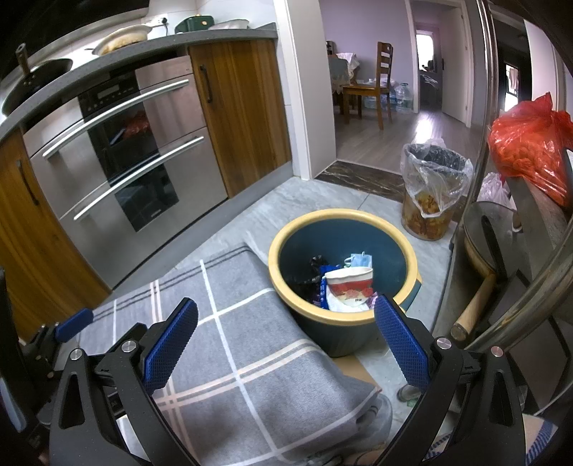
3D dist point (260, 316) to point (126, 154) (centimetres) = 58.3
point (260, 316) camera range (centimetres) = 33.2
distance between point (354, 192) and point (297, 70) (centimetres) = 61.5
